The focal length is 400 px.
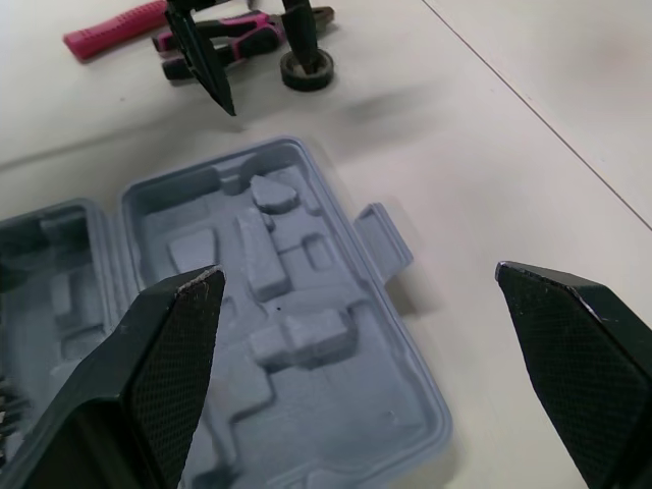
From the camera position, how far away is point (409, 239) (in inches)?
9.44

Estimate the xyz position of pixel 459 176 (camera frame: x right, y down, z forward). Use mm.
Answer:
(89, -46, 266)

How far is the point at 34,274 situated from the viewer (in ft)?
0.735

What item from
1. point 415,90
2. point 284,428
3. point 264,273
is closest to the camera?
point 284,428

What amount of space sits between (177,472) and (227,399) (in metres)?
0.122

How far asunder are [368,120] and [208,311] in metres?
0.236

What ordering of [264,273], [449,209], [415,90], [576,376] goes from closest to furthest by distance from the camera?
[576,376] < [264,273] < [449,209] < [415,90]

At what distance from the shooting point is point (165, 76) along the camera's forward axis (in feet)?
1.015

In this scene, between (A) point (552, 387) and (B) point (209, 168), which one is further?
(B) point (209, 168)

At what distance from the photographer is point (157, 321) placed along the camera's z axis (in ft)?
0.221

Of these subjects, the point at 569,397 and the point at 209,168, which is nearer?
the point at 569,397

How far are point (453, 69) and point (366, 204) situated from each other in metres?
0.159

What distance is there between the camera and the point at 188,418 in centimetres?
7.6

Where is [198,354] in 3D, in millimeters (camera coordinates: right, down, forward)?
(-27, 22, 82)

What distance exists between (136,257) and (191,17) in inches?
5.90

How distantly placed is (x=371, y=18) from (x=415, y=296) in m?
0.273

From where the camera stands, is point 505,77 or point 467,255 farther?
point 505,77

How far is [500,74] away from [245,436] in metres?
0.322

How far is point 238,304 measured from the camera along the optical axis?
213mm

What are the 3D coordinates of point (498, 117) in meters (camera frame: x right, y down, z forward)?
(0.129, -0.096, 0.297)

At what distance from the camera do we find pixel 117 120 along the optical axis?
29.2 centimetres

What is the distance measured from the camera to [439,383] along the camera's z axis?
0.195 m

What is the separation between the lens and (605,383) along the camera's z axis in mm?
64
